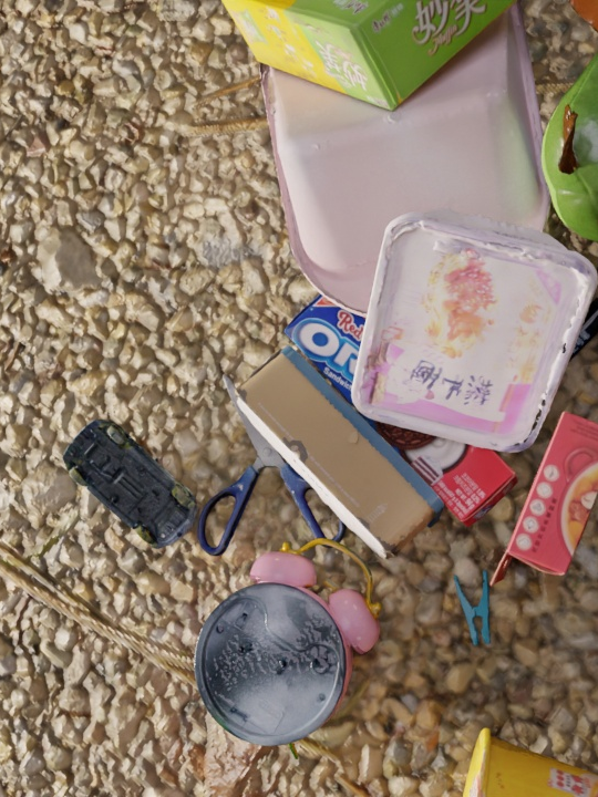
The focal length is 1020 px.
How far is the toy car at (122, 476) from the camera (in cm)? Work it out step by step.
Edges: (77, 434), (185, 533)
Actual size: about 11.8 cm
Size in pixels = sqrt((185 - 77)^2 + (533 - 434)^2) = 147 px
Depth = focal length * actual size / size in pixels = 1020 * 11.8 / 147 = 81.9 cm
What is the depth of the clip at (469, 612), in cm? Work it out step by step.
Edges: (457, 576), (471, 643)
Actual size: about 5.2 cm
Size in pixels = sqrt((471 - 457)^2 + (643 - 576)^2) = 68 px
Depth = focal length * actual size / size in pixels = 1020 * 5.2 / 68 = 78.0 cm
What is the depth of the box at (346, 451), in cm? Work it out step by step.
Edges: (257, 369), (415, 535)
Actual size: about 17.1 cm
Size in pixels = sqrt((415 - 257)^2 + (535 - 369)^2) = 229 px
Depth = focal length * actual size / size in pixels = 1020 * 17.1 / 229 = 76.2 cm
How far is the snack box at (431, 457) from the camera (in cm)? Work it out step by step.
Edges: (300, 310), (494, 507)
Actual size: about 21.2 cm
Size in pixels = sqrt((494 - 300)^2 + (507 - 310)^2) = 276 px
Depth = focal length * actual size / size in pixels = 1020 * 21.2 / 276 = 78.3 cm
